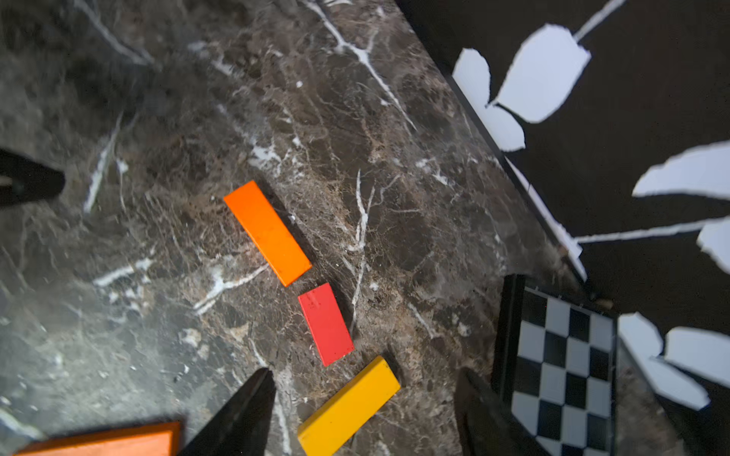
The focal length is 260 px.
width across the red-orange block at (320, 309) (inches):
1.1
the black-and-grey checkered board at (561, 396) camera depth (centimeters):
26.3
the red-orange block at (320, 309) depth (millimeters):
225
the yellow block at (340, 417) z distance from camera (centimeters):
21.6
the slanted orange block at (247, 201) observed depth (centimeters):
22.3
